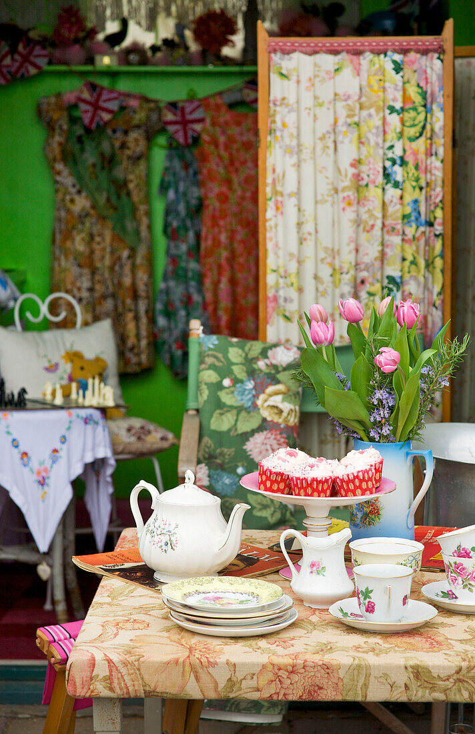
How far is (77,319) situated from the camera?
3.63m

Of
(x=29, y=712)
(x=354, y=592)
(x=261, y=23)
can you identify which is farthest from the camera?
(x=261, y=23)

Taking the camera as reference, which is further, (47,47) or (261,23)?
(47,47)

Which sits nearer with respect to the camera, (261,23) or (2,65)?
(261,23)

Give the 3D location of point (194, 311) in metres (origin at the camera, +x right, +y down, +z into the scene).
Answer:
(-0.24, -0.31, 4.20)

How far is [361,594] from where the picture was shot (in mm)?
911

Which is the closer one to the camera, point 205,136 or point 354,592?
point 354,592

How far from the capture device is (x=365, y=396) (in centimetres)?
125

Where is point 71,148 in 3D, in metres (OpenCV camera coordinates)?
(-0.92, -1.21, 4.15)

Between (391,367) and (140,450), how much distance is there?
218 centimetres

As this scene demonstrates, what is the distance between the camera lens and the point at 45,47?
13.6ft

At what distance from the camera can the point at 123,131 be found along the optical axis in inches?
165

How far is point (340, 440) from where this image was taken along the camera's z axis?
2645mm

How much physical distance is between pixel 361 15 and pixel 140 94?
129 centimetres

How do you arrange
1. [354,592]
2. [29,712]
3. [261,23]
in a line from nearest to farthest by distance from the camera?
1. [354,592]
2. [29,712]
3. [261,23]

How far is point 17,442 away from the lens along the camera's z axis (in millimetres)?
2531

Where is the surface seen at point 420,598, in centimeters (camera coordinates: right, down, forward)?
(26, 33, 105)

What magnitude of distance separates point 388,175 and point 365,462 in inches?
75.4

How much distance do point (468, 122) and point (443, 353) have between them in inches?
82.9

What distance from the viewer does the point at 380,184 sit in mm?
2730

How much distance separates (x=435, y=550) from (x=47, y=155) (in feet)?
11.7

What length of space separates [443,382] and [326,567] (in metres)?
0.42

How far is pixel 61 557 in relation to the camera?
2670mm
